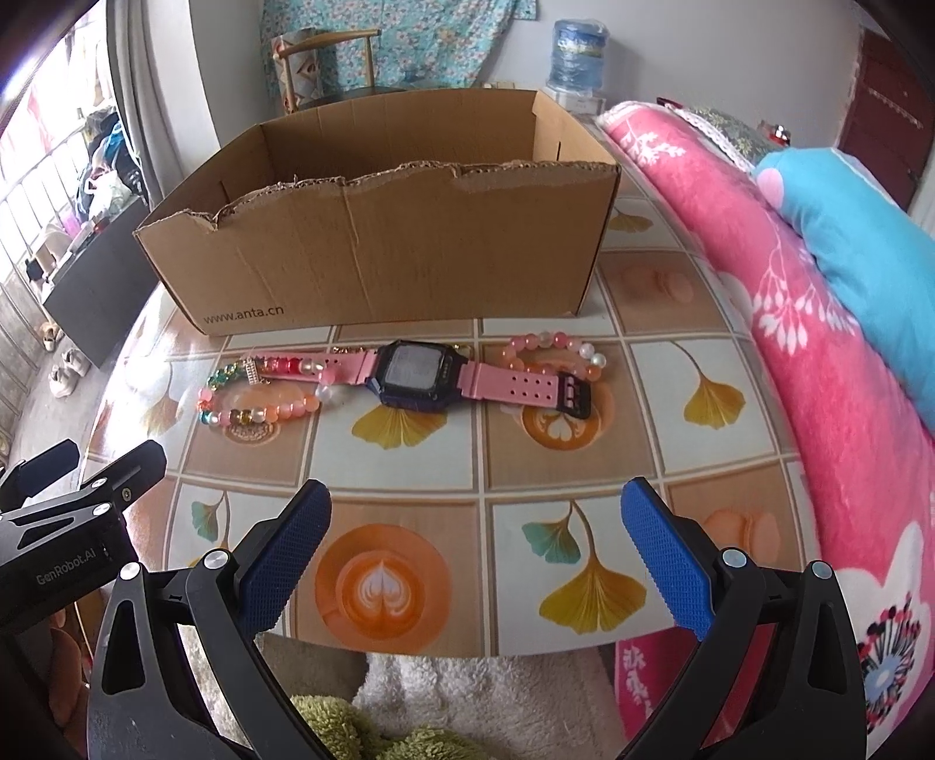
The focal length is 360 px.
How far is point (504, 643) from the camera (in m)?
0.134
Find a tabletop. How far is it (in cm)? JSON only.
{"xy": [404, 474], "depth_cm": 18.0}
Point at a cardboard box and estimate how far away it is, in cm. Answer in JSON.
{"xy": [398, 258], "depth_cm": 18.9}
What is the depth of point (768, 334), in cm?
23.1
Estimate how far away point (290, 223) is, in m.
0.159
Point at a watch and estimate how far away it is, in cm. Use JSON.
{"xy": [418, 377], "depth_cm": 19.7}
